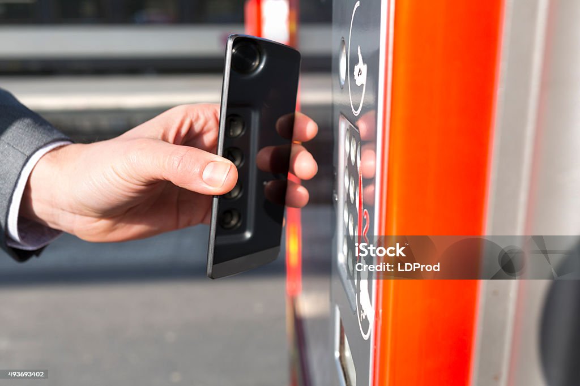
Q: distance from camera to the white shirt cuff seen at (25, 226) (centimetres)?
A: Roughly 58.6 centimetres from the viewpoint.
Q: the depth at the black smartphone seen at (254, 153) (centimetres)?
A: 46.5 centimetres.
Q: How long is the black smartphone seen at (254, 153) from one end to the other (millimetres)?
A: Somewhere around 134 millimetres.
